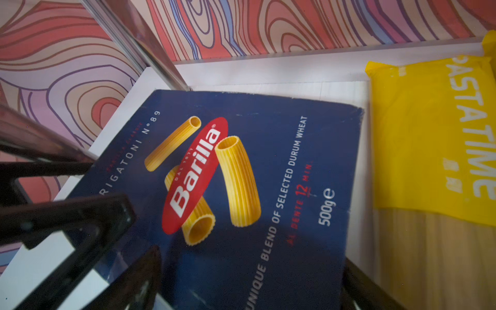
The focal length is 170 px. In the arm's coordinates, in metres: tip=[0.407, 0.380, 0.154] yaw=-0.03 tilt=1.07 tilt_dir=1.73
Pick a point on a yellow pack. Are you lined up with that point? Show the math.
Yellow pack: pixel (434, 99)
Going straight down, the gripper lands at: (235, 253)
Offset right in the picture: about 0.157 m
Offset up in the picture: about 0.103 m
Picture right, in the arm's axes = (cos(yaw), sin(yaw)) = (cos(-0.03), sin(-0.03)) = (1.000, -0.030)
Picture up, in the arm's axes = (-sin(yaw), cos(yaw)) = (0.030, 1.000)
Move = offset right * picture right + offset up * picture up = 0.157 * (1.000, -0.030) + 0.103 * (0.030, 1.000) = (0.160, 0.098) m
Target = tip + move = (0.407, 0.380) + (0.160, 0.098) = (0.567, 0.478) m
Length of the move = sqrt(0.160^2 + 0.098^2) = 0.188 m
Lined up (within 0.02 m)? 0.188 >= 0.02, so no
